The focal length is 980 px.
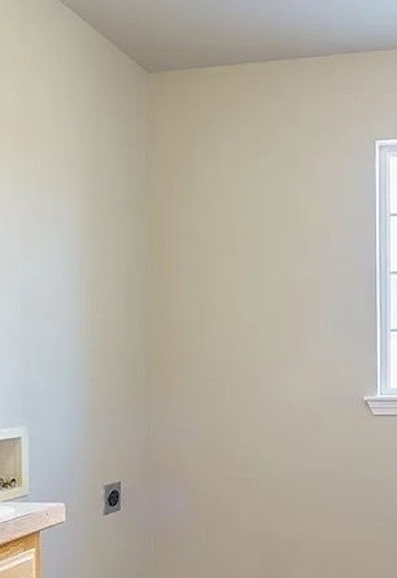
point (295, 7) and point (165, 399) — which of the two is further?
point (165, 399)

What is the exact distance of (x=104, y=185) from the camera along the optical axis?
12.9 feet

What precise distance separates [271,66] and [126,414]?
161cm

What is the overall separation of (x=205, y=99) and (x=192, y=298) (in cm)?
87

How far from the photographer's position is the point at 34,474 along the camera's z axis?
325 centimetres

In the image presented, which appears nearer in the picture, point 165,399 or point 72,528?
point 72,528

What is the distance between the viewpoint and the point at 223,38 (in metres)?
4.00

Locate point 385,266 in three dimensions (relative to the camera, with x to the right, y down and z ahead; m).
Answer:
(0.80, -0.10, 4.16)

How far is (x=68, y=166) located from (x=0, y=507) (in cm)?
198

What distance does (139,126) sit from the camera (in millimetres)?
4333

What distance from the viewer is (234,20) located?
3.80 m

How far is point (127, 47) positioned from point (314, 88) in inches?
31.4

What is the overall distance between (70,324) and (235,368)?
36.8 inches

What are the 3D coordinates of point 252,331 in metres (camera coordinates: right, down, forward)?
(0.23, 0.18, 4.24)

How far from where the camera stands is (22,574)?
1845mm

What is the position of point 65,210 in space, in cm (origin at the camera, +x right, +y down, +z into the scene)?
(-48, -28, 358)

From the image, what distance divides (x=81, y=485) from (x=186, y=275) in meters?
1.16

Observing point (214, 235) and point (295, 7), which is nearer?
point (295, 7)

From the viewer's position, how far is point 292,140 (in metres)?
4.26

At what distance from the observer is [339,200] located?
13.7ft

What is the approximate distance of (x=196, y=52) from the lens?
4188 millimetres
